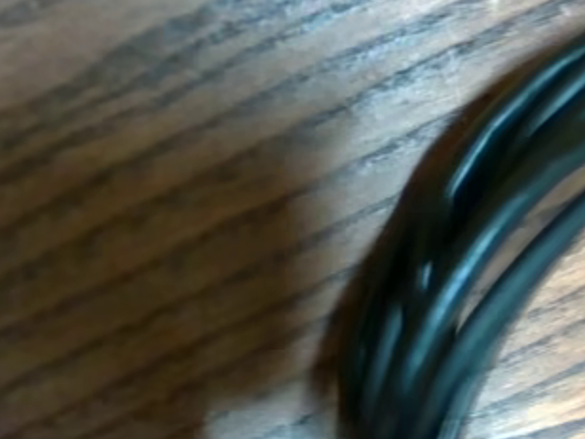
depth to the spot at pixel <557, 424>: 11.0 cm
the spot at pixel <544, 284> depth estimate: 10.6 cm
camera-to-spot at pixel <217, 426> distance: 10.4 cm
the spot at pixel <549, 363> camera range: 10.8 cm
the spot at pixel <394, 124> camera range: 10.0 cm
the spot at pixel <563, 94> camera distance: 9.0 cm
the spot at pixel <217, 426> → the spot at pixel <411, 333> length: 3.8 cm
